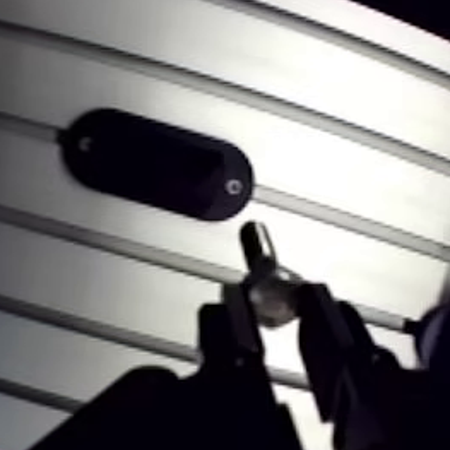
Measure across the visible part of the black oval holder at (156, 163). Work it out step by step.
Physical span: about 4.5 cm
Edges: (144, 203), (167, 123)
Span in pixels = sqrt((167 - 144)^2 + (203 - 123)^2) = 83 px
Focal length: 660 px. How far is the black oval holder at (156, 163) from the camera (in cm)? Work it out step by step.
Distance = focal length * physical span / span in pixels = 660 * 4.5 / 83 = 35.8 cm
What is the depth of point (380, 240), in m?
0.375
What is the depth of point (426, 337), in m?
0.373
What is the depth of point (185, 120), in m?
0.354
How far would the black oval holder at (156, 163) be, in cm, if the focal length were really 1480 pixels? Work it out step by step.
Distance = focal length * physical span / span in pixels = 1480 * 4.5 / 83 = 80.2 cm
